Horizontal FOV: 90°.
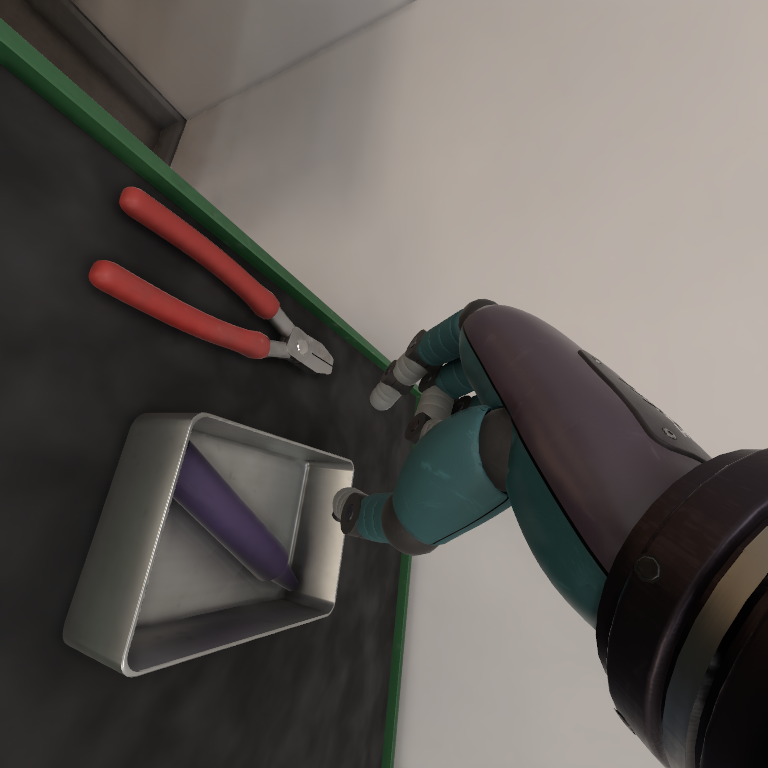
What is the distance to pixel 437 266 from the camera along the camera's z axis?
58.0 centimetres

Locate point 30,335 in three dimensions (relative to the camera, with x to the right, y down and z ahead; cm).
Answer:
(-14.0, -1.9, 15.1)

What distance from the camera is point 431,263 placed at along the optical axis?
1.925 ft

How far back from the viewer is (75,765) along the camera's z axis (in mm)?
159

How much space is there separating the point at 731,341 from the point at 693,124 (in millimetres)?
297

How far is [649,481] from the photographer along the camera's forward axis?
0.07 m

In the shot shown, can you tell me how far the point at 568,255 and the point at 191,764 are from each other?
581mm

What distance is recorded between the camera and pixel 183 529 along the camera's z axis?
20.4 cm

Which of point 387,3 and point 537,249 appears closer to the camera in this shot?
point 537,249

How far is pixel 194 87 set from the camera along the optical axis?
1084mm

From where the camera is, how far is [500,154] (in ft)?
1.96

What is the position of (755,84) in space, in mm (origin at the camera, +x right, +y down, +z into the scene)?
(447, -361, 459)

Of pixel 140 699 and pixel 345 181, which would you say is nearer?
pixel 140 699

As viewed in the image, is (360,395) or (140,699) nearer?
(140,699)

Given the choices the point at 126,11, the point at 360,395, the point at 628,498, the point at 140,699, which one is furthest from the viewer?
the point at 126,11

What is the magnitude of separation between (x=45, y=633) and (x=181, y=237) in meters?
0.18

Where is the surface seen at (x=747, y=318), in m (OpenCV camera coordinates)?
(0.369, -0.066, 0.387)

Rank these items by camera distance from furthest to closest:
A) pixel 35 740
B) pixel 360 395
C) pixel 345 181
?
pixel 345 181 > pixel 360 395 > pixel 35 740

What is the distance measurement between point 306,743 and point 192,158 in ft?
4.27

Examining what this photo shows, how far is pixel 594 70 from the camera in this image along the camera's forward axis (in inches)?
22.43

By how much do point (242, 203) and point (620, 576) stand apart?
100.7 centimetres

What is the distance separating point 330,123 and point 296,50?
32.1 cm

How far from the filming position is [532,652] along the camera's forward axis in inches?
14.81
